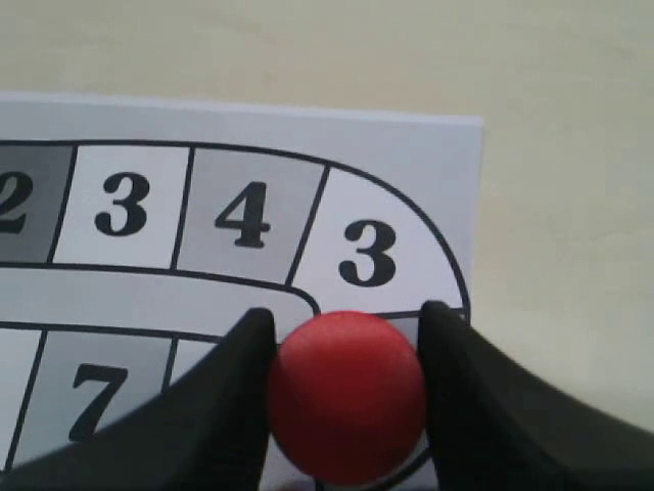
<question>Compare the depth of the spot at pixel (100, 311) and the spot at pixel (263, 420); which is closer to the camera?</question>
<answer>The spot at pixel (263, 420).</answer>
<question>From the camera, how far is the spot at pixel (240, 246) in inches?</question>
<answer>6.9 inches.</answer>
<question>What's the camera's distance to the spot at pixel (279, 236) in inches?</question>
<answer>6.8 inches.</answer>
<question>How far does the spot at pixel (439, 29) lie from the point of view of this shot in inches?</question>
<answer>7.5 inches.</answer>
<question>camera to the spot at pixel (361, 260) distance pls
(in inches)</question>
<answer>6.6 inches.</answer>
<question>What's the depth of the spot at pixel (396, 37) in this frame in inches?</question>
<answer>7.6 inches.</answer>
